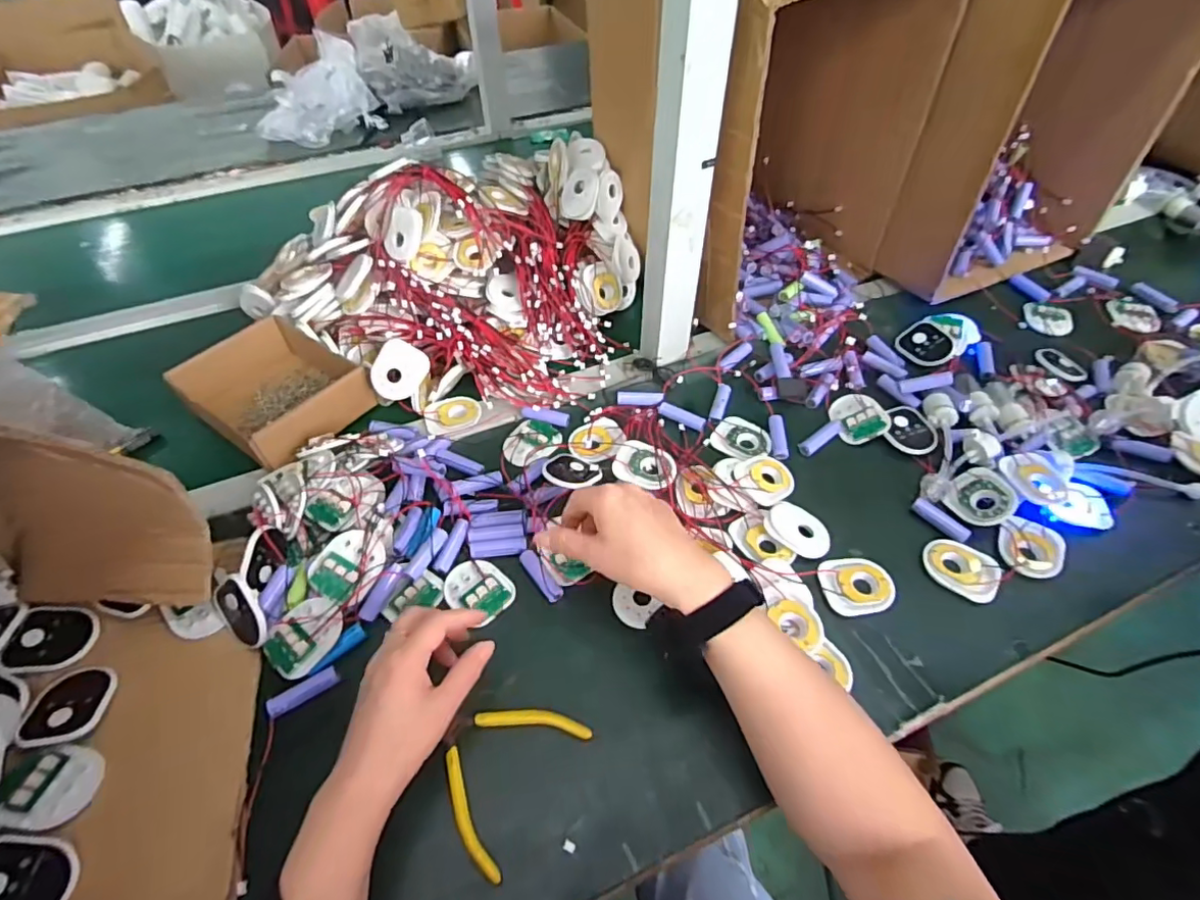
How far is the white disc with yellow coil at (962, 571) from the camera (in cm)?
48.7
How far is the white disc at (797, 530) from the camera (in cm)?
51.1
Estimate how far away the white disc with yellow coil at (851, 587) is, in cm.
48.0
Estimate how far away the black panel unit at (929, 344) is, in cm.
66.2
